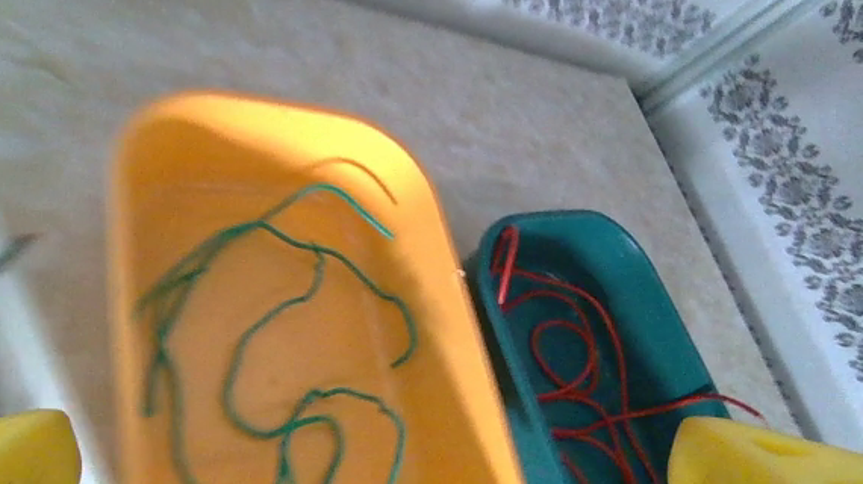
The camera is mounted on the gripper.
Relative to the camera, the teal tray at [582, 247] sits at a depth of 41 centimetres.
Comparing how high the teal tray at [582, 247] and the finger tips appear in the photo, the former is higher.
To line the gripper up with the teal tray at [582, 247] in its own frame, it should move 14 centimetres right and 12 centimetres down.
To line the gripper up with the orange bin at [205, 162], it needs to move 9 centimetres left.
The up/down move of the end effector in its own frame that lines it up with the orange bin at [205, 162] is 3 centimetres down.
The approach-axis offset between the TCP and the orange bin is 22 centimetres.
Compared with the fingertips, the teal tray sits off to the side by 14 centimetres right.
